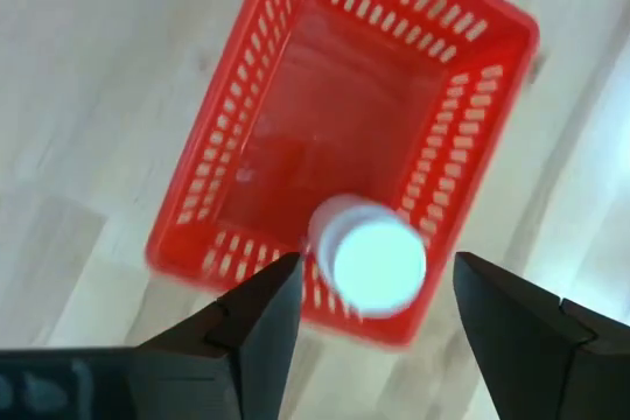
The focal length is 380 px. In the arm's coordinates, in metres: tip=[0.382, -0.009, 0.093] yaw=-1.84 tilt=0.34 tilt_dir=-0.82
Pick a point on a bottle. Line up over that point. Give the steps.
Bottle: pixel (369, 259)
Where the gripper would land: (366, 255)
Gap right in the picture ~ 0.001 m
Gap up in the picture ~ -0.002 m
Picture right, in the arm's axes = (cos(yaw), sin(yaw)) = (cos(-1.84), sin(-1.84)) = (-0.266, -0.964)
Picture up, in the arm's axes = (-sin(yaw), cos(yaw)) = (0.964, -0.266)
Move = gap right * picture right + gap up * picture up = 0.001 * (-0.266, -0.964) + (-0.002) * (0.964, -0.266) = (-0.002, 0.000) m
Goal = tip + move = (0.382, -0.009) + (-0.002, 0.000) = (0.380, -0.009) m
Length of the move = sqrt((-0.002)**2 + 0.000**2) = 0.002 m
Lined up before moving (within 0.02 m)? 0.002 < 0.02, so yes
